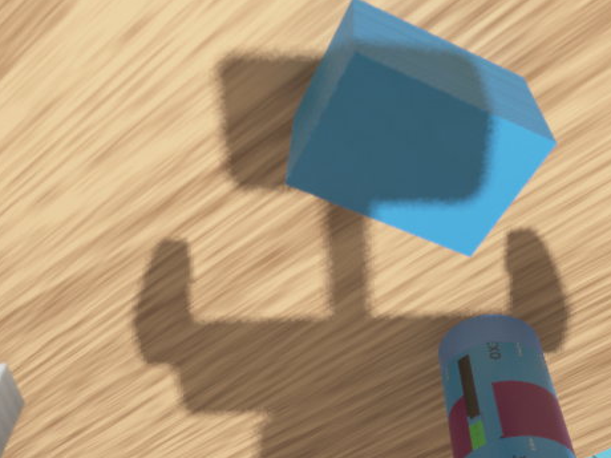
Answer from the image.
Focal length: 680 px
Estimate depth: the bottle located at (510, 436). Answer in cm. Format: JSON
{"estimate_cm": 23.2}
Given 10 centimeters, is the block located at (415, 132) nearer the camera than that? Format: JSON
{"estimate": false}
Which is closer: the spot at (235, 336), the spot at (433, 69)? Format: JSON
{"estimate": "spot at (433, 69)"}
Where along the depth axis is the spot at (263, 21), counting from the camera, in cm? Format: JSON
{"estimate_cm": 20.6}
